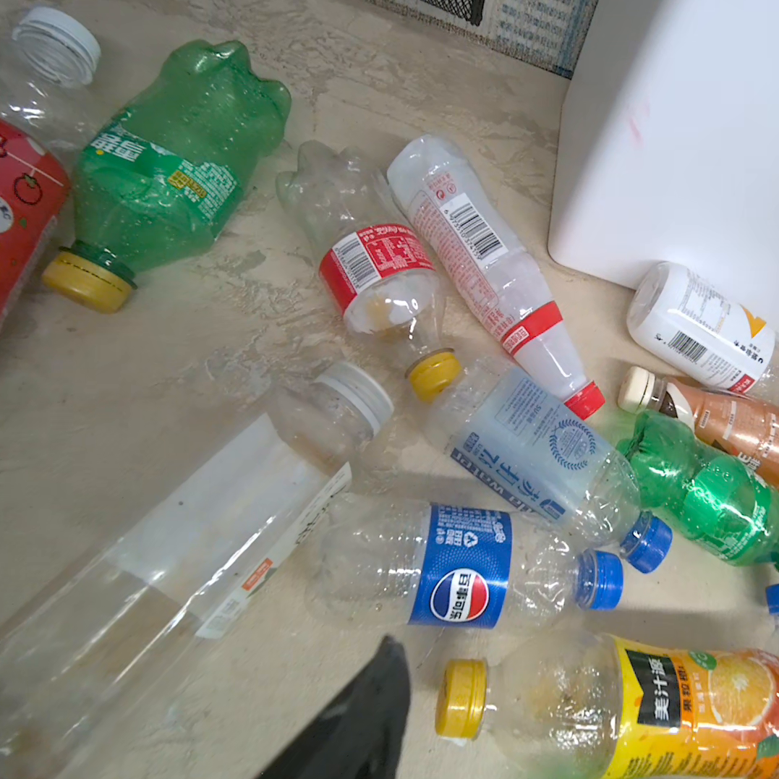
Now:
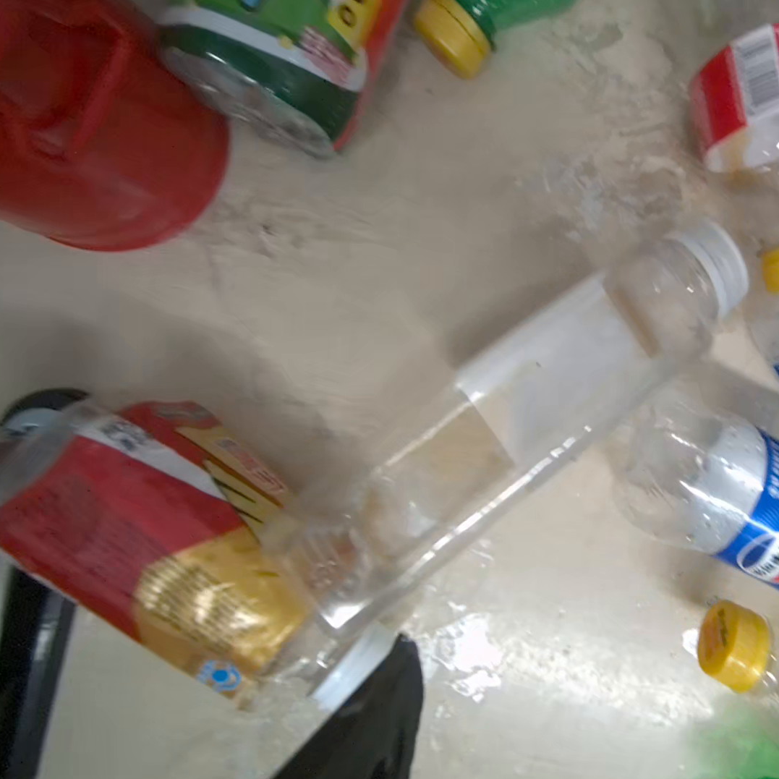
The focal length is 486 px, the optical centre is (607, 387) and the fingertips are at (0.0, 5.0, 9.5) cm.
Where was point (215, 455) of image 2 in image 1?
out of view
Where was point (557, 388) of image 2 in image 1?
[214, 522]
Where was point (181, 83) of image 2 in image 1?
out of view
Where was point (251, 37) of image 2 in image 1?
out of view
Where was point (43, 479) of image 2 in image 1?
out of view
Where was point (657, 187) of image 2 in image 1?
[321, 354]
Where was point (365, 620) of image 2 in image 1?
out of view
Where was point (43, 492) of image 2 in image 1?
out of view
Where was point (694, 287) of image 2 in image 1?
[335, 408]
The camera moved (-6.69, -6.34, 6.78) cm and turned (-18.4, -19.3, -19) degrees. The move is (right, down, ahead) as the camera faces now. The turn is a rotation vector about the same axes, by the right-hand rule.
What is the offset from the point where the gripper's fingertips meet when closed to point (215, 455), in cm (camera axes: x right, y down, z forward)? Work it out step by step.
Match in image 1: out of view, so can't triangulate
Depth ≈ 17.1 cm
Right of the camera = (x - centre x) · depth / focal length = (215 - 607) · 17.1 / 486 = -13.8 cm
Down from the camera = (y - centre y) · depth / focal length = (455 - 387) · 17.1 / 486 = 2.4 cm
From the fingertips = (right, down, depth) - fingertips = (-13.8, 2.4, 17.1) - (0.0, 5.0, 9.5) = (-13.8, -2.6, 7.6) cm
Is that point where the fingertips would close? no
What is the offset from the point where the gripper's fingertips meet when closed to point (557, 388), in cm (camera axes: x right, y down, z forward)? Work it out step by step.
Match in image 1: (214, 522)
Lens distortion: small
With the camera's turn undone = (214, 522) rotated by (18.4, 19.3, 19) degrees = (437, 268)
Disparity in x = 437 - 557 = -120 px
Pixels from centre = 437 - 607 = -170 px
Depth = (focal length · move right - pixels from centre · move ahead) / disparity = (486 · (-6.69) - (-170) · 6.78) / (-120) = (-3251.34 - (-1152.6)) / (-120) = -2098.74 / (-120) = 17.5 cm
Right of the camera = (x - centre x) · depth / focal length = (557 - 607) · 17.5 / 486 = -1.8 cm
Down from the camera = (y - centre y) · depth / focal length = (388 - 387) · 17.5 / 486 = 0.0 cm
From the fingertips = (right, down, depth) - fingertips = (-1.8, 0.0, 17.5) - (0.0, 5.0, 9.5) = (-1.8, -5.0, 8.0) cm
Is that point where the fingertips would close? no
